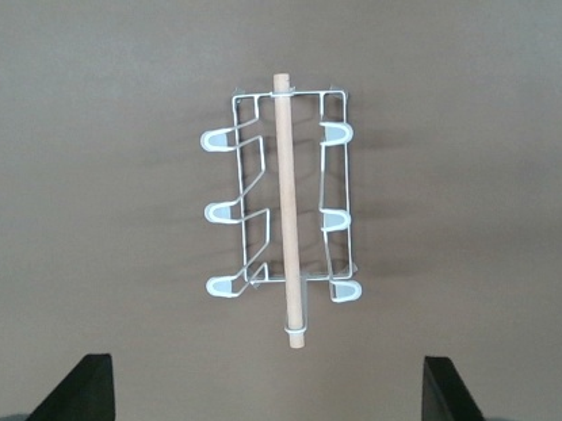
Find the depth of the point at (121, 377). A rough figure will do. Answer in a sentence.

The point at (121, 377) appears at a camera distance of 70 centimetres.

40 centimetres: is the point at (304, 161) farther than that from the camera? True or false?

True

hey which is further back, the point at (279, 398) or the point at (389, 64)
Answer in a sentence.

Of the point at (279, 398) and the point at (389, 64), the one farther from the camera is the point at (279, 398).

